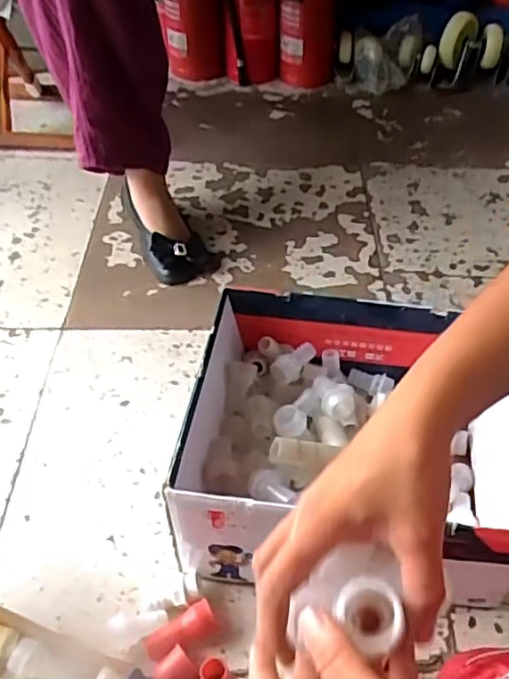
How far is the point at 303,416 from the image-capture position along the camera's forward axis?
2.342 ft

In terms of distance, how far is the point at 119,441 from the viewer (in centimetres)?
83.1

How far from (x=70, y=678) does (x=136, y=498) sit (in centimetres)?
20.8

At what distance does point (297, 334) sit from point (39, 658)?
0.451 metres

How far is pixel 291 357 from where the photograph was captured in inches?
30.45

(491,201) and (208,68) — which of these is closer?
(491,201)

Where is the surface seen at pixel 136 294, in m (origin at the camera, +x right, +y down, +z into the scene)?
(-0.185, -0.070, 1.048)

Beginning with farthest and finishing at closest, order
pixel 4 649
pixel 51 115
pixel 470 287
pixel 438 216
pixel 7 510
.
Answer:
pixel 51 115
pixel 438 216
pixel 470 287
pixel 7 510
pixel 4 649

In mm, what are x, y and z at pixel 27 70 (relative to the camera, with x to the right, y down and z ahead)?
(-487, -580, 1477)

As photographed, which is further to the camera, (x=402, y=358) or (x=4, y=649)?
(x=402, y=358)

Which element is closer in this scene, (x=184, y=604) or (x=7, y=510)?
(x=184, y=604)

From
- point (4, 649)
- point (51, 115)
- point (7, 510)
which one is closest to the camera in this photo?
point (4, 649)

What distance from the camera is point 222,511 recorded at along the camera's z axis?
0.579m

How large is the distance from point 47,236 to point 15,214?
10.9cm

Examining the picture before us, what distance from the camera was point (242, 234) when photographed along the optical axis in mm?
1162

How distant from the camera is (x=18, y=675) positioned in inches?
24.27

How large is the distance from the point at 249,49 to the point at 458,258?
2.743 feet

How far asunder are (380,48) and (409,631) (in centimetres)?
151.4

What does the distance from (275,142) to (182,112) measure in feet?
0.762

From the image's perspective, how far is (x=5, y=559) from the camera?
71.8 cm

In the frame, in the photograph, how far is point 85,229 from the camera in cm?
117.8

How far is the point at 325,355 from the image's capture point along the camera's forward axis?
79.8cm

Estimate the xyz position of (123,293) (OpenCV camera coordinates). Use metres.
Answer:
(-0.206, -0.071, 1.046)
